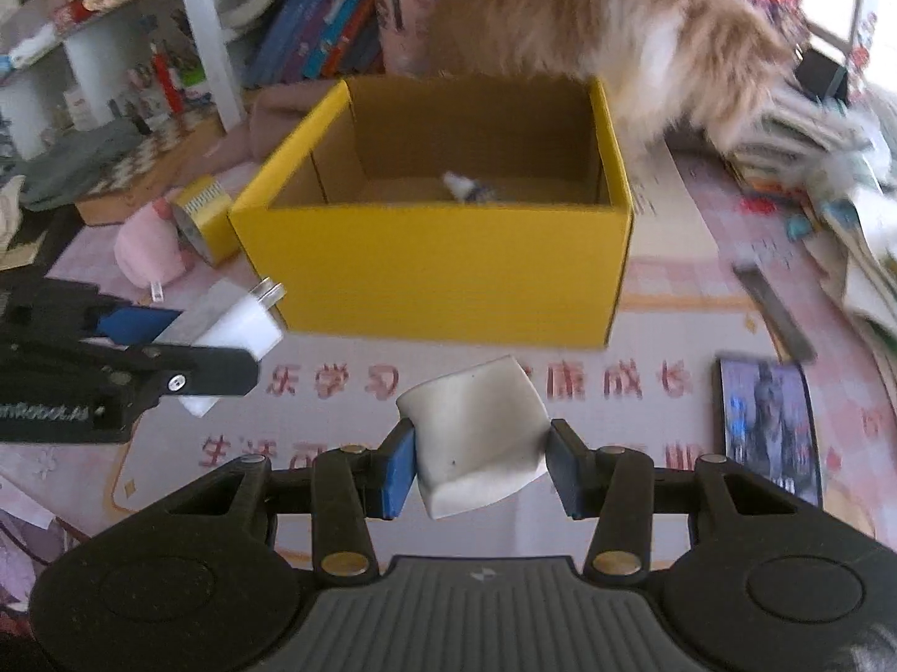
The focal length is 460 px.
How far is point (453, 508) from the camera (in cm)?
13.0
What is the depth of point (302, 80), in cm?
64.9
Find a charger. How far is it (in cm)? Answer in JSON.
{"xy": [242, 327], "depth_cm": 16.0}
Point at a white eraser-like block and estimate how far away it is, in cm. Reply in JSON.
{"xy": [477, 439], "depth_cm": 13.6}
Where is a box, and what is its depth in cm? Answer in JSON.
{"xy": [434, 274], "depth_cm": 27.5}
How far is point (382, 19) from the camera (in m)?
0.51
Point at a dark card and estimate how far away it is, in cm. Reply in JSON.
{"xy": [768, 422], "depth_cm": 25.3}
